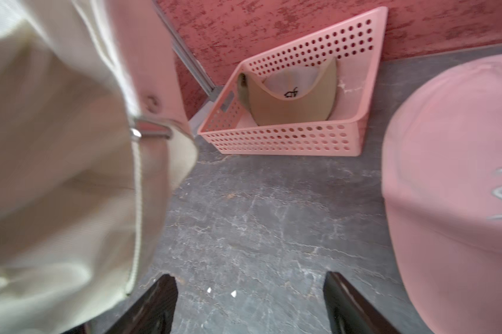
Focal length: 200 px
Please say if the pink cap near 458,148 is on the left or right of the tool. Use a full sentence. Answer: Measured against the claw, the pink cap near 458,148 lies right.
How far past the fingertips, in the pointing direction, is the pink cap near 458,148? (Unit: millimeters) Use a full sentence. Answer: Projected onto the approach axis, the distance from the fingertips to the pink cap near 458,148 comes to 95 millimeters.
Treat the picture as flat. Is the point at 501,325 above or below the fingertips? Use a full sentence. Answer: In the picture, the point at 501,325 is below the fingertips.
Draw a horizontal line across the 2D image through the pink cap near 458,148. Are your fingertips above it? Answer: No.
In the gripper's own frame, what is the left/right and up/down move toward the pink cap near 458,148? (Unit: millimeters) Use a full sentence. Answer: The sideways and vertical offset from the gripper's axis to the pink cap near 458,148 is 175 millimeters to the right and 31 millimeters up.
